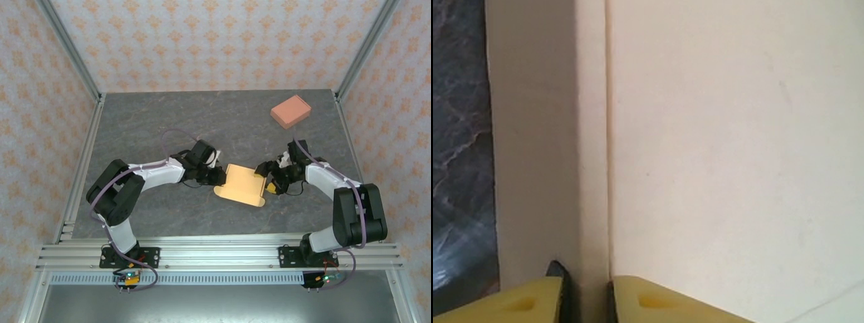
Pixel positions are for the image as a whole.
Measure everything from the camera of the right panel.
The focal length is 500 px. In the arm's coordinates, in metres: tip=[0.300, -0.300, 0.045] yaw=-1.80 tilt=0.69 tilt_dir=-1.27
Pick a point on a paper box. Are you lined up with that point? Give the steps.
Paper box: at (774, 128)
Where the gripper would land if it went straight down: (584, 299)
Gap right in the picture: about 0.049 m
Gap up in the picture: about 0.029 m
Picture right, in the arm's axes = (cos(yaw), sin(yaw)) = (cos(-1.80), sin(-1.80)) = (-0.227, -0.974)
Picture up, in the arm's axes = (-sin(yaw), cos(yaw)) = (0.974, -0.227)
Move = gap right * picture right + gap up * picture up = 0.049 * (-0.227, -0.974) + 0.029 * (0.974, -0.227) = (0.017, -0.054) m
Target = tip + move = (0.300, -0.300) + (0.017, -0.054) = (0.317, -0.354) m
Length of the move = sqrt(0.017^2 + (-0.054)^2) = 0.057 m
Lined up (within 0.02 m)? 0.057 >= 0.02, so no
